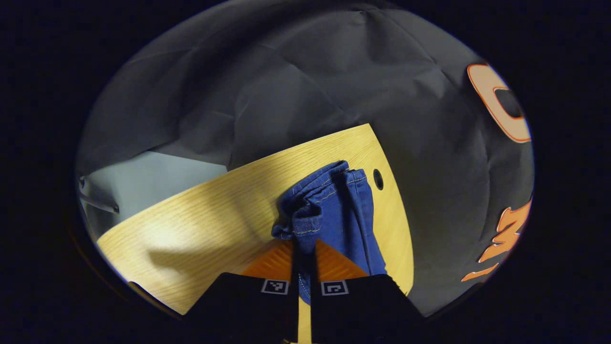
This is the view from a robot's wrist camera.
[request] Looking at this photo, what's the depth of the jeans at <333, 210> (inches)?
[reply] 7.2 inches
[request] The table at <205, 224> nearer to the lens than the point at <333, 143>?
[reply] Yes
[request] Of the point at <180, 208> and the point at <263, 181>, which is a longer way from the camera?
[reply] The point at <263, 181>
[request] How far is it from the table at <205, 224> over to the jeans at <333, 210> (inches)?
[reply] 5.6 inches
[request] In this picture, how far from the camera is the point at <414, 89> (inches)?
[reply] 10.3 inches
[request] Determine whether the point at <300, 135> is located at a distance greater than 9 inches from the camera.
[reply] Yes
